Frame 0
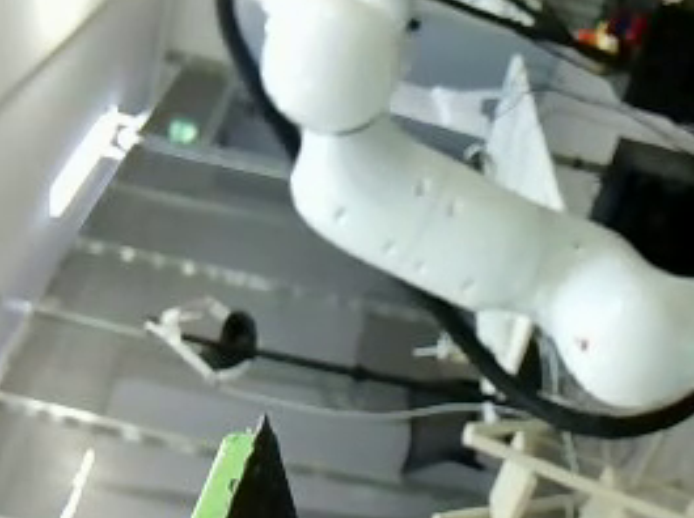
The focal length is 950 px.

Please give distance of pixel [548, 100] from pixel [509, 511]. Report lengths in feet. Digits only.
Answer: 4.2
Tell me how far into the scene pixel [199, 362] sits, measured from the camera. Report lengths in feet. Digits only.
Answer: 7.3
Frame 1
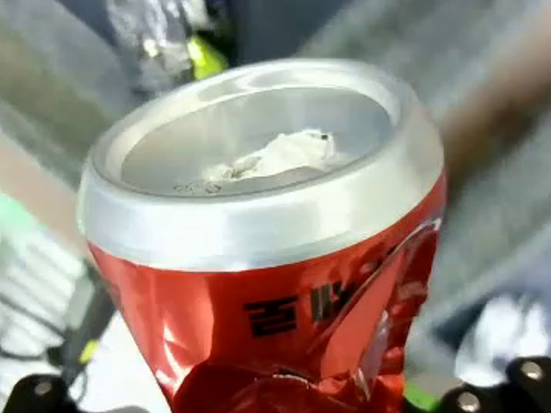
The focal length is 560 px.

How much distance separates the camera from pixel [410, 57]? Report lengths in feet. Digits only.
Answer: 0.8
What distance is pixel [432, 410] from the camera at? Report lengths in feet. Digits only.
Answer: 0.3
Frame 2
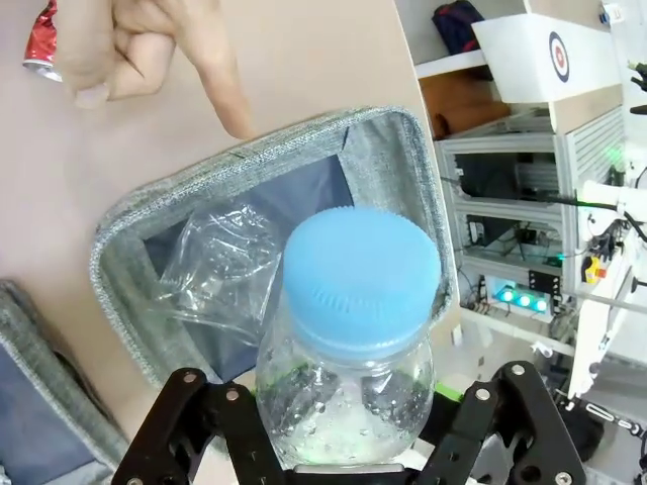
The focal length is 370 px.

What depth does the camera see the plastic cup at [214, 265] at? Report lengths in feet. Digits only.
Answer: 1.0
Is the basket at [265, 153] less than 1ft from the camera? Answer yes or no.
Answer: yes
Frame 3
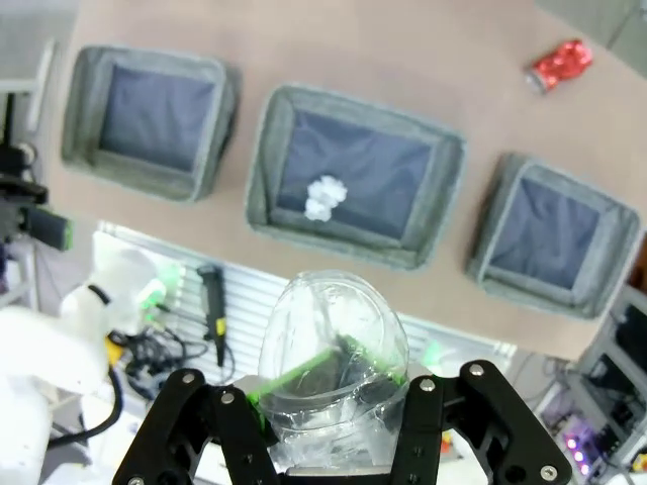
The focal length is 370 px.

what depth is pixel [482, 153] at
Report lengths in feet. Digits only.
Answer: 1.8
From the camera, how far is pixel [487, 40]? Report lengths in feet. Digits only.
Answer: 1.6
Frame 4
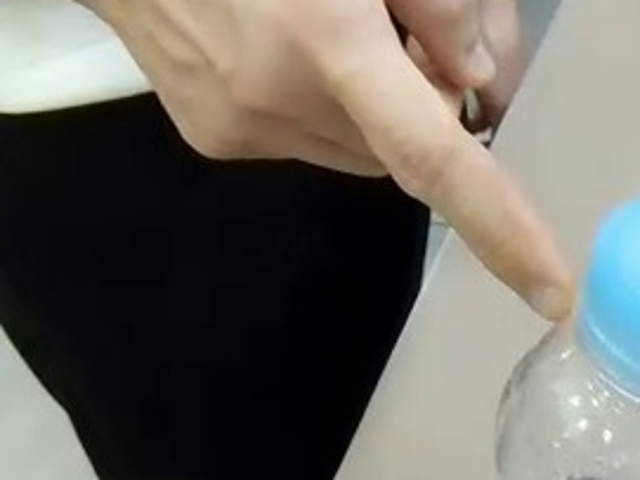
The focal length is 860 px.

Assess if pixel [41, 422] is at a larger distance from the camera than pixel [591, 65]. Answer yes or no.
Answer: yes
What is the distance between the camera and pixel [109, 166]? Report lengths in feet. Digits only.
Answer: 1.3
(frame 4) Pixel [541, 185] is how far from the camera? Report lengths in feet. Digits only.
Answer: 1.3
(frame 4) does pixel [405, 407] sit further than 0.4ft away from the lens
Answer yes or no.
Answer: yes
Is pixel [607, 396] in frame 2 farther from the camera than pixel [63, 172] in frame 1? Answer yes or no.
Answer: yes
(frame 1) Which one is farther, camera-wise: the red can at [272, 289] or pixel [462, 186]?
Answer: pixel [462, 186]
